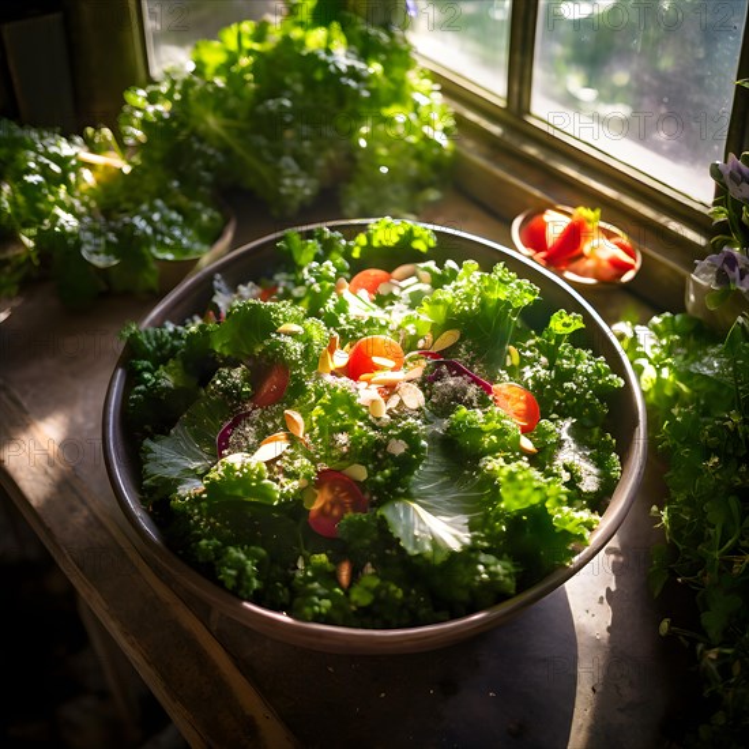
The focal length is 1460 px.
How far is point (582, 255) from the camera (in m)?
1.029
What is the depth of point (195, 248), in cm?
107.4
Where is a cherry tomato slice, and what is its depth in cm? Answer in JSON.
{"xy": [334, 501], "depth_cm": 79.0}
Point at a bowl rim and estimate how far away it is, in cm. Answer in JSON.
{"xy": [360, 635], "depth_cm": 73.7}
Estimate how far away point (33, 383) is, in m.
1.040
